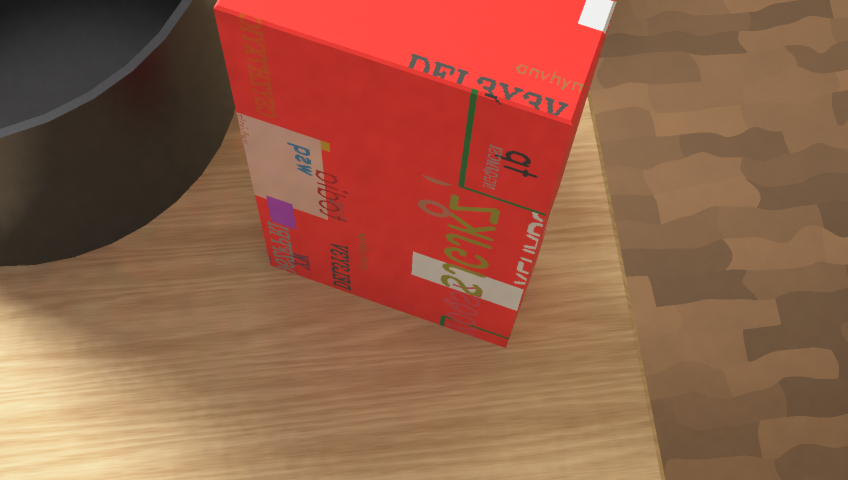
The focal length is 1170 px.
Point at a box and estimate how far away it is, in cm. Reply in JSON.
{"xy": [412, 142], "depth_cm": 31.2}
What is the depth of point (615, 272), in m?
0.44
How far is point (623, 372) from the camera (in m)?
0.42
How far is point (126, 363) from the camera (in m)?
0.42
